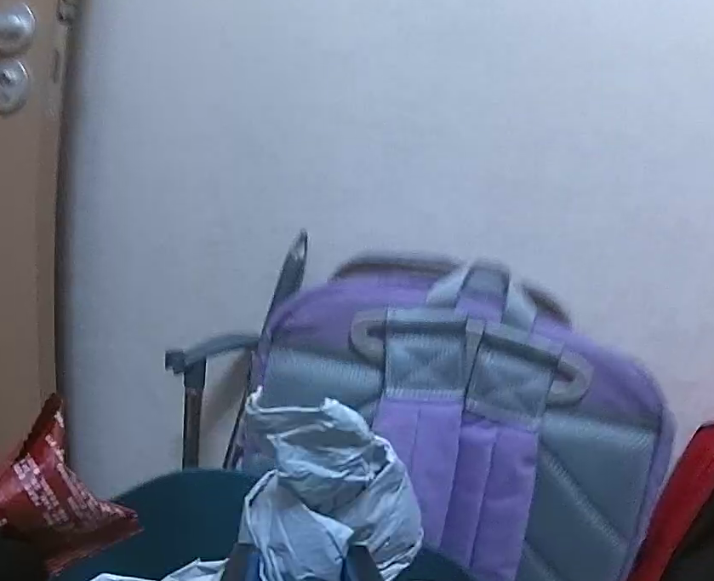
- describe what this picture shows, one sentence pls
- A gripper at the bottom edge is at a crumpled whitish wrapper over a dark teal container, with a red wrapper to the left and a purple and grey backpack in front of a pale wall.
- What distance separates the point at [323, 503] from the camera? Round it. Answer in a sentence.
- That's 6 inches.
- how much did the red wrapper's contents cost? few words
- Can't tell from the photo.
- Which is nearer to the camera, would you say: the wrapper at [42, 497] or the spot at pixel [0, 37]? Answer in a sentence.
- It's the wrapper at [42, 497].
- Relative to the camera, is the spot at pixel [62, 460] nearer than the spot at pixel [457, 148]?
- yes
- depth of the spot at pixel [123, 519]
Round it. Answer in a sentence.
- The spot at pixel [123, 519] sits about 8 inches away.
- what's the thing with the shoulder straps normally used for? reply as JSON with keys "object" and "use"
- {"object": "backpack", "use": "carrying belongings on your back"}
